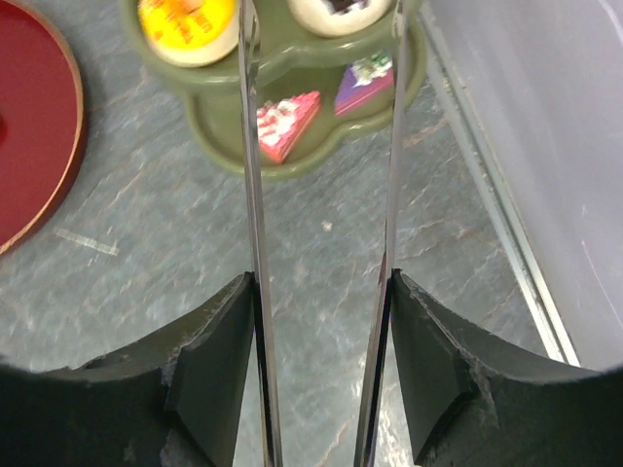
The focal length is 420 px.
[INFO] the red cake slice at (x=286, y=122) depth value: 38 centimetres
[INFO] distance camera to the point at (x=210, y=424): 9 centimetres
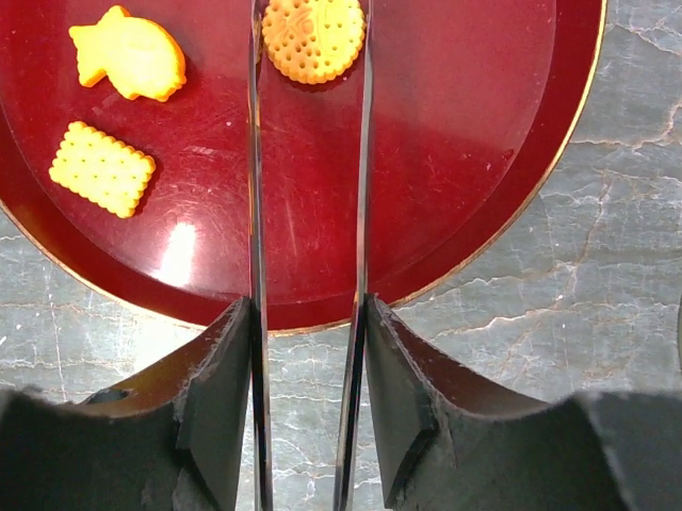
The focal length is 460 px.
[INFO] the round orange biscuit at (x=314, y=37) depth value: 21 centimetres
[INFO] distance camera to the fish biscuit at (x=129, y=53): 21 centimetres
